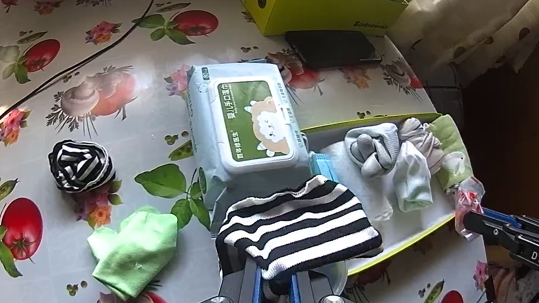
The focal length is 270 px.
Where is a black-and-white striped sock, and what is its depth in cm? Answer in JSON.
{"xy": [300, 227], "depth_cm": 11.3}
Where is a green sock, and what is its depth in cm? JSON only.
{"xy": [136, 248], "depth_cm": 20.3}
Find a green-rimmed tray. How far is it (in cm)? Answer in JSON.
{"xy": [400, 224], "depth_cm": 30.4}
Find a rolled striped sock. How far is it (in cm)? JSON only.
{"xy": [80, 166], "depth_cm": 20.3}
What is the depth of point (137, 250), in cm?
20.3
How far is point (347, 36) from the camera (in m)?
0.391
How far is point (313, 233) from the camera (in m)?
0.109
